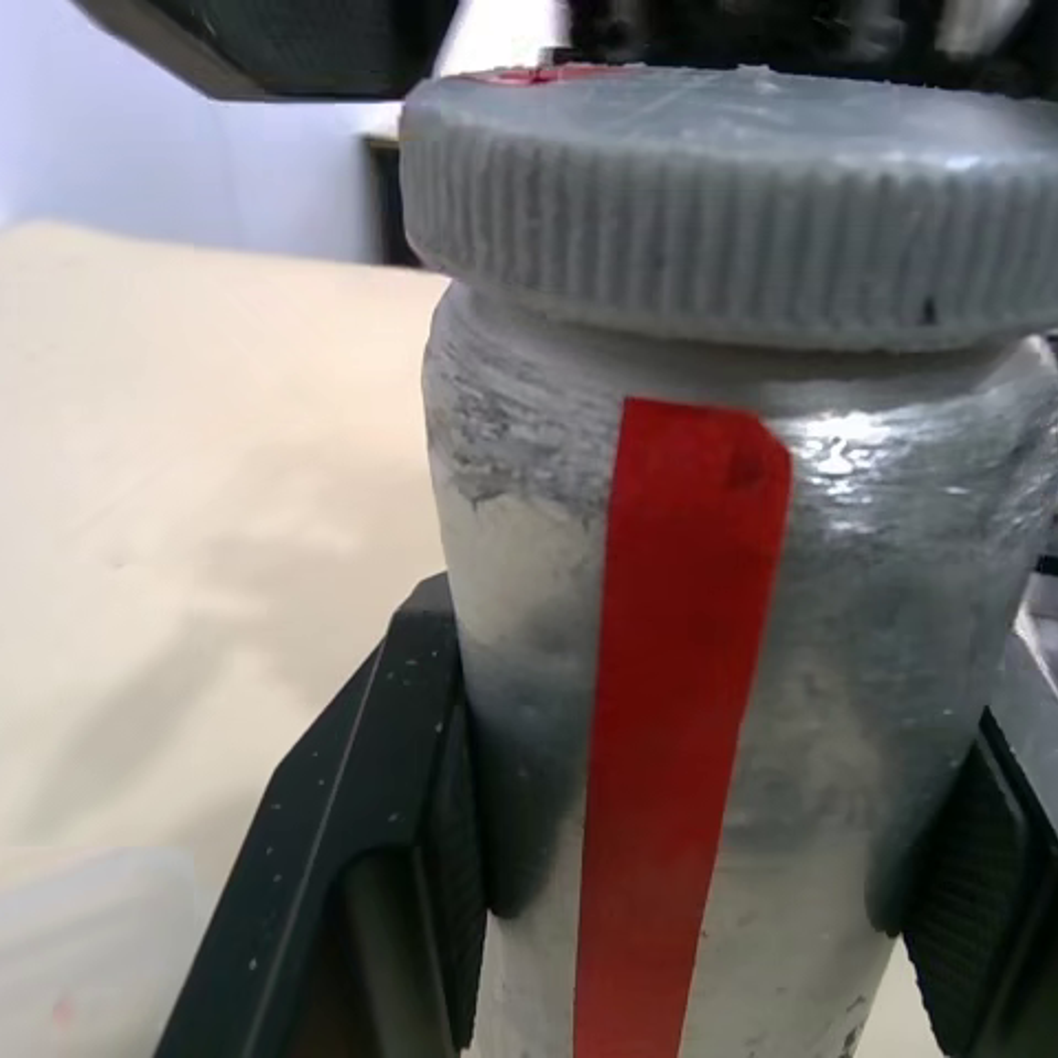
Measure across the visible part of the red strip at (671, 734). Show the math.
Physical size: about 1.0 cm
Edge pixels: (591, 725), (738, 743)
Apparent size = sqrt((738 - 591)^2 + (743 - 725)^2) = 148 px
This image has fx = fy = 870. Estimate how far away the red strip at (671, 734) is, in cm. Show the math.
Depth = focal length * physical size / apparent size = 870 * 1.0 / 148 = 5.9 cm
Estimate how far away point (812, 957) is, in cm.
7.1
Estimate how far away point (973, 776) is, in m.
0.066
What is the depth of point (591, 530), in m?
0.055
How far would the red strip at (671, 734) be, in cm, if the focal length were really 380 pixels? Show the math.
Depth = focal length * physical size / apparent size = 380 * 1.0 / 148 = 2.6 cm
